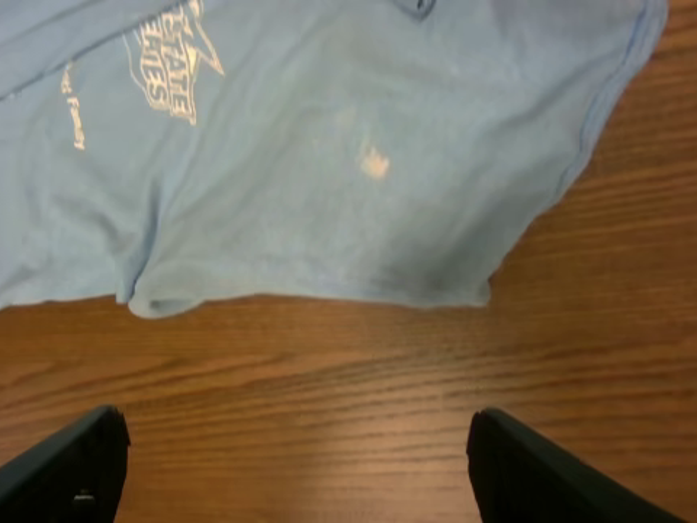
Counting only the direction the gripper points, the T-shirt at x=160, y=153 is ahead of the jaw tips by 21.8 cm.
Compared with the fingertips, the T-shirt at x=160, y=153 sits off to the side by 8.5 cm left.
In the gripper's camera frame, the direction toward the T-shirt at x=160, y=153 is up.
